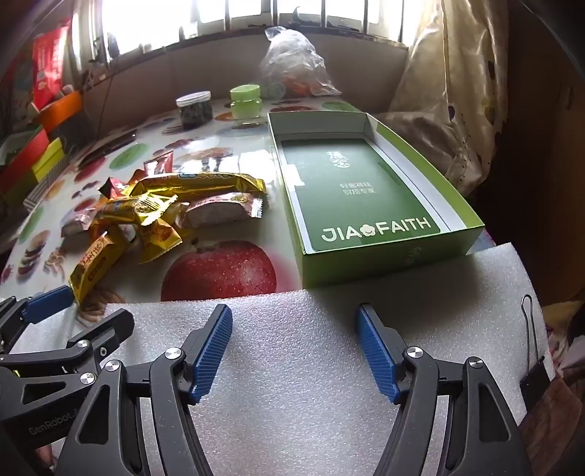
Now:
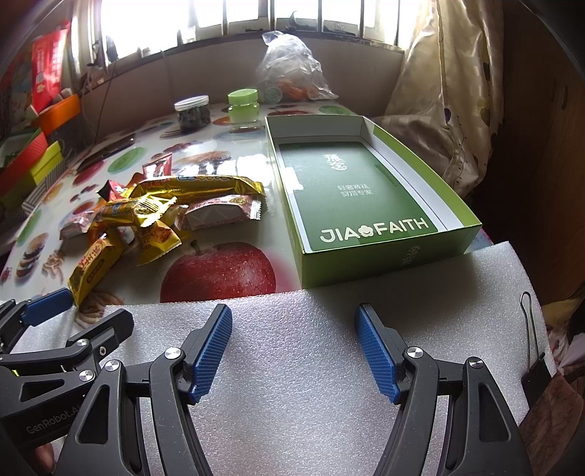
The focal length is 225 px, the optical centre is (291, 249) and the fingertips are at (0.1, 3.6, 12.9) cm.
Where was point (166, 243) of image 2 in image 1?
[167, 241]
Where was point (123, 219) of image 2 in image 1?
[124, 217]
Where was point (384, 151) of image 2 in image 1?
[387, 149]
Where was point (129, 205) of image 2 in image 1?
[130, 203]
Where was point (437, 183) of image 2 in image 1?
[440, 183]
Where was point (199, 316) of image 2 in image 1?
[200, 315]
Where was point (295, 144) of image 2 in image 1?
[298, 141]
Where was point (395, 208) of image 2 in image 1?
[397, 207]
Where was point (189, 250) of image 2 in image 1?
[191, 248]
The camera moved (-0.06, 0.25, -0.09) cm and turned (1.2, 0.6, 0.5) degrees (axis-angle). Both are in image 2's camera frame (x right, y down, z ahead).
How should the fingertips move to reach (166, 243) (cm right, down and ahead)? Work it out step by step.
Same point in image 1: (167, 241)
Lens distortion: too large to triangulate
Depth: about 15.0 cm
Right of the camera: about -9.4 cm
Down from the camera: about -0.4 cm
Offset = (right, down, depth) - fingertips = (-9.4, -0.4, 15.0) - (0.1, 3.6, 12.9) = (-9.5, -4.0, 2.1) cm
Is that point where the fingertips would close? no
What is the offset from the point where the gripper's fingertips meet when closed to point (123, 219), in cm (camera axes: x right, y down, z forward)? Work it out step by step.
Same point in image 1: (124, 217)
Lens distortion: too large to triangulate
Depth: about 13.8 cm
Right of the camera: about -13.1 cm
Down from the camera: about -2.3 cm
Offset = (right, down, depth) - fingertips = (-13.1, -2.3, 13.8) - (0.1, 3.6, 12.9) = (-13.2, -5.9, 0.9) cm
Is that point where the fingertips would close? no
